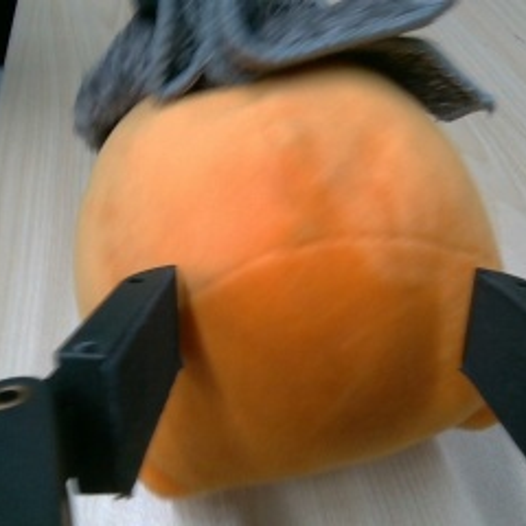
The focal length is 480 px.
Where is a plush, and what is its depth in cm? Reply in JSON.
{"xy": [281, 180], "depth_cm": 9.4}
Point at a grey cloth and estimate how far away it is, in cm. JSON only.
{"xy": [193, 44], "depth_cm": 11.2}
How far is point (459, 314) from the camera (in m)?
0.10
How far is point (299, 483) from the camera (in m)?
0.15
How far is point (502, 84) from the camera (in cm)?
29.4
